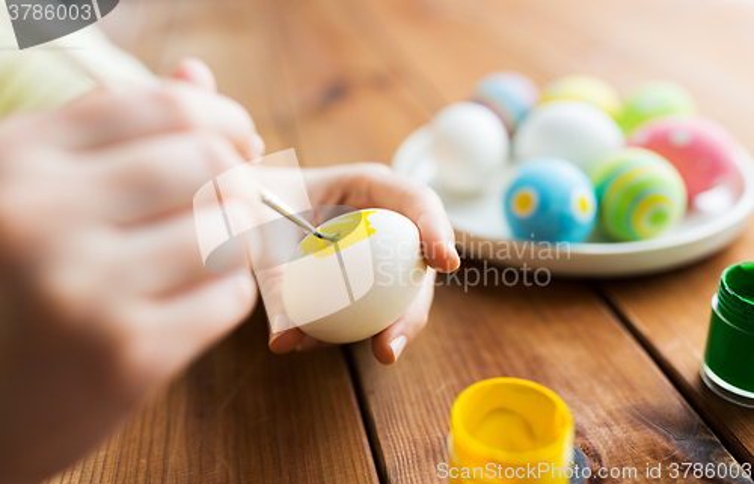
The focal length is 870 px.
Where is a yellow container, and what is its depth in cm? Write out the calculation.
Pixel: (510, 434)
Edges: (450, 433), (572, 436)
Apparent size = √((572 − 450)² + (436 − 433)²) = 122 px
Real size ≈ 3.8 cm
Distance from the camera = focal length × real size / apparent size = 870 × 3.8 / 122 = 27.1 cm
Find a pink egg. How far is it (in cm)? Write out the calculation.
Pixel: (691, 150)
Edges: (640, 127), (738, 174)
Apparent size = √((738 − 640)² + (174 − 127)²) = 109 px
Real size ≈ 5.2 cm
Distance from the camera = focal length × real size / apparent size = 870 × 5.2 / 109 = 41.5 cm
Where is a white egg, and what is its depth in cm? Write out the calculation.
Pixel: (355, 276)
Edges: (293, 323), (418, 229)
Apparent size = √((418 − 293)² + (323 − 229)²) = 156 px
Real size ≈ 5.4 cm
Distance from the camera = focal length × real size / apparent size = 870 × 5.4 / 156 = 30.1 cm
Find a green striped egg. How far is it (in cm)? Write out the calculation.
Pixel: (638, 195)
Edges: (603, 160), (670, 226)
Apparent size = √((670 − 603)² + (226 − 160)²) = 94 px
Real size ≈ 4.2 cm
Distance from the camera = focal length × real size / apparent size = 870 × 4.2 / 94 = 38.9 cm
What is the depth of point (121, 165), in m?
0.210
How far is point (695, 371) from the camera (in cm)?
32.4
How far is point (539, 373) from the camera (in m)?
0.329
